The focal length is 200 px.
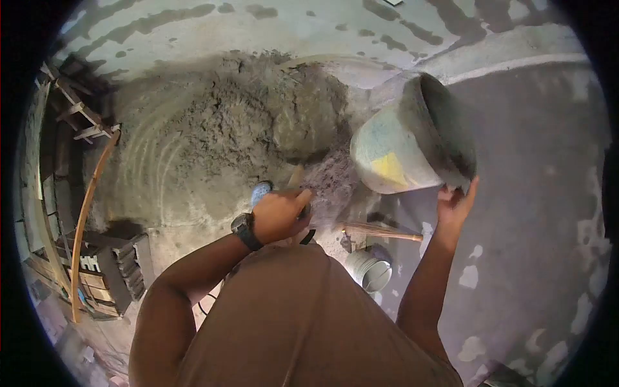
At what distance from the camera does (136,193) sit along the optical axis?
997mm

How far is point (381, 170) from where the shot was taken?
529mm

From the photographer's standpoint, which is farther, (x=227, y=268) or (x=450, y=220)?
(x=450, y=220)

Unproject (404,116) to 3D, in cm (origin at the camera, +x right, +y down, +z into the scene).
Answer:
(20.0, -17.5, 39.1)

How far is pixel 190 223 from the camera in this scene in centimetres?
117.0

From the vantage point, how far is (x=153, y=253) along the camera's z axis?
3.455ft

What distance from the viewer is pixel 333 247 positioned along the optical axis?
1550mm

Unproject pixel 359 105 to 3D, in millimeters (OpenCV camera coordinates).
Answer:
(360, -721, 1474)

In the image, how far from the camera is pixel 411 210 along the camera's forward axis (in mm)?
1307

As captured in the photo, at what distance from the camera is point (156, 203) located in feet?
3.433

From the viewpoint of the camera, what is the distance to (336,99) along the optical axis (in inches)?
51.93

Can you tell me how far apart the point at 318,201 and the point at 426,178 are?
3.520 feet

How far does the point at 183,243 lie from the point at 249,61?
1320mm

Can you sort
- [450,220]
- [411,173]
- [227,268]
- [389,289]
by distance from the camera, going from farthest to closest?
1. [389,289]
2. [411,173]
3. [450,220]
4. [227,268]

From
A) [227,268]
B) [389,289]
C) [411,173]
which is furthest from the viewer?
[389,289]

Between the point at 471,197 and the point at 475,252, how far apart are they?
71.4 cm

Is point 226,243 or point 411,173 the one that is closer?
point 226,243

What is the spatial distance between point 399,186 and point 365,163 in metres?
0.119

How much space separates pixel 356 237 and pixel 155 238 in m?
1.605

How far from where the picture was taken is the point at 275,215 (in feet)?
1.215

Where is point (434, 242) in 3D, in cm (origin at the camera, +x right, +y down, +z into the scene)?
(27.2, 11.1, 38.7)

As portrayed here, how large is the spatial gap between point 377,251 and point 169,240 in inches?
68.46
